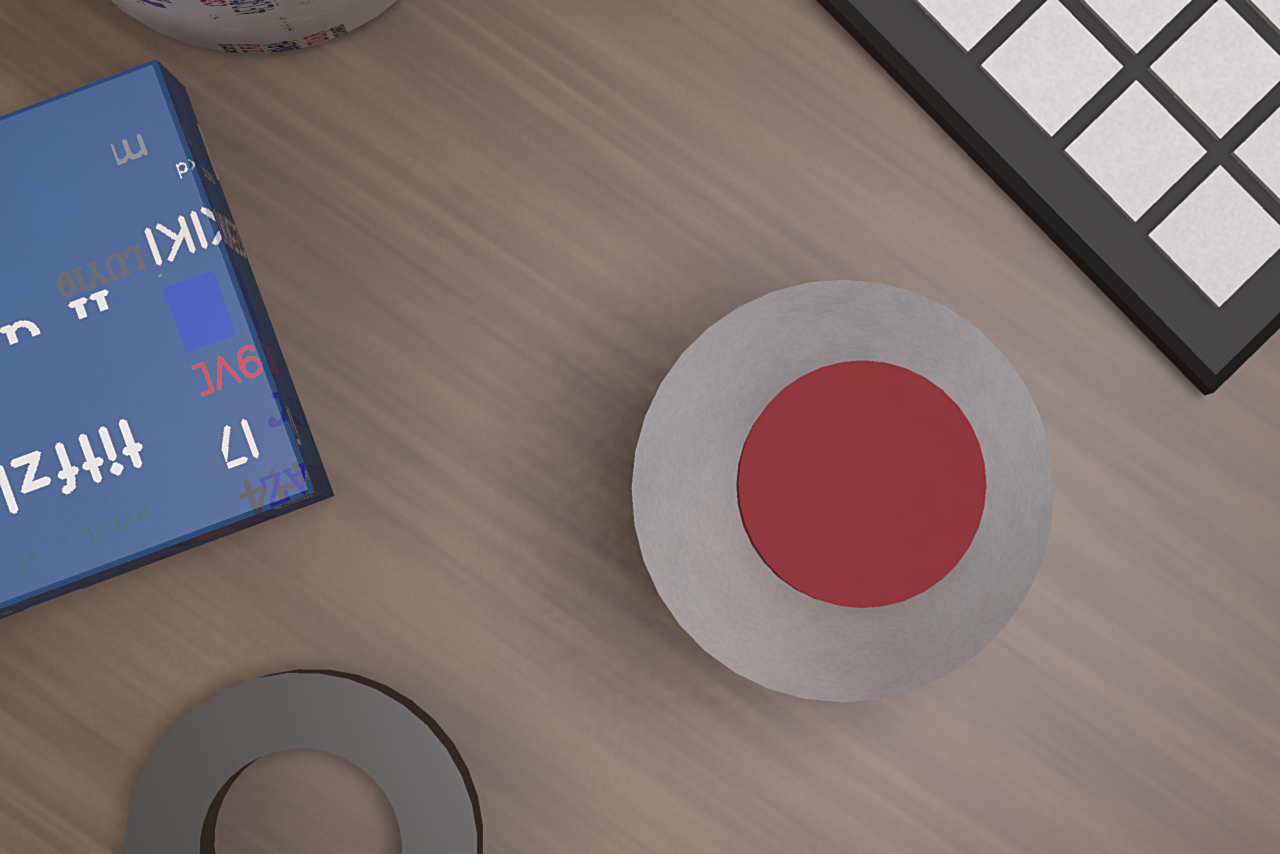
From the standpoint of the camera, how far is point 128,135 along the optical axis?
55.2 cm

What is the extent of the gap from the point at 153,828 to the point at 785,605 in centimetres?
14.9

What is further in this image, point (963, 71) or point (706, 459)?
point (963, 71)

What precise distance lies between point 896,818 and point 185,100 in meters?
0.164

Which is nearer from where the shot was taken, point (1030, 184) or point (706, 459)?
point (706, 459)

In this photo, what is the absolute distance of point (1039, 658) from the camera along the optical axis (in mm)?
583

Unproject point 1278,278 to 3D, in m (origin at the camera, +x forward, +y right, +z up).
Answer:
(0.571, 0.102, 0.024)

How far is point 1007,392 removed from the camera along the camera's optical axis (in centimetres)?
47.3

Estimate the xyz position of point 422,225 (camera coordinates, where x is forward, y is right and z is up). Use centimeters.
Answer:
(58.6, -3.6, 3.3)

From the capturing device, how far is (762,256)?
586mm

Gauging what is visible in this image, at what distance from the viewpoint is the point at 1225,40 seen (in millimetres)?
570

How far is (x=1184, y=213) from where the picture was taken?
0.569 metres

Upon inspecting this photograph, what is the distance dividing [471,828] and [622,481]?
0.206ft

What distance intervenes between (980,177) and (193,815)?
0.538ft

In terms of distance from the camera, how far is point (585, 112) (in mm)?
587

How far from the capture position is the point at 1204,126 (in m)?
0.572

